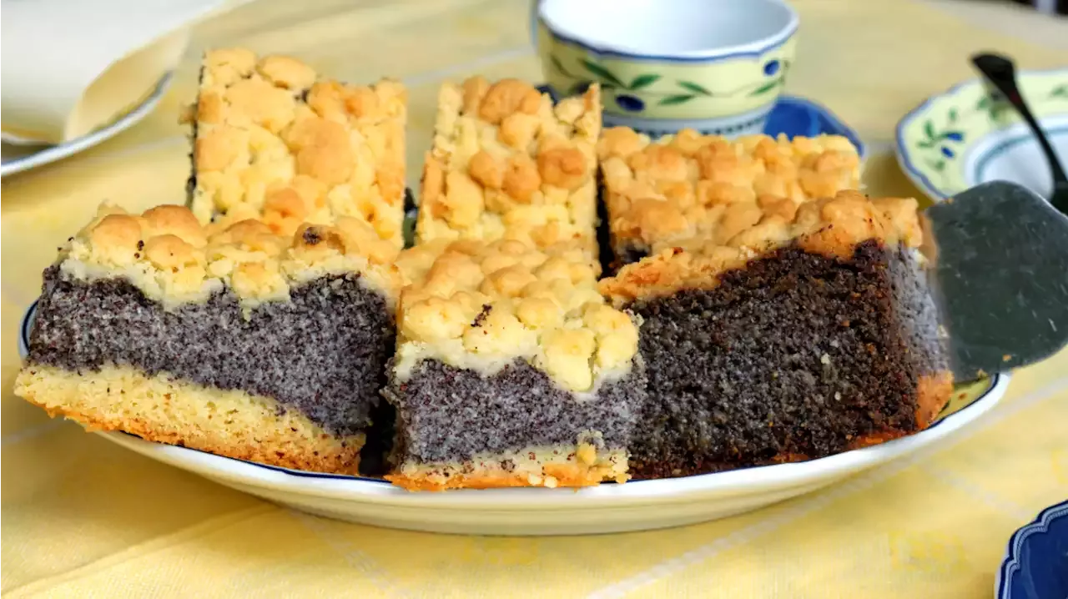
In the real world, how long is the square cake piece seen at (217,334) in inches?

4 inches.

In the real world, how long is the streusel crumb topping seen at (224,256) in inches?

4 inches.

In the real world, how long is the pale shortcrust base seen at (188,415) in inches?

4 inches.

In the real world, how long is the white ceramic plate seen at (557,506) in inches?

9 inches.

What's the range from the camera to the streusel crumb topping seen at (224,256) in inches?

18 inches.

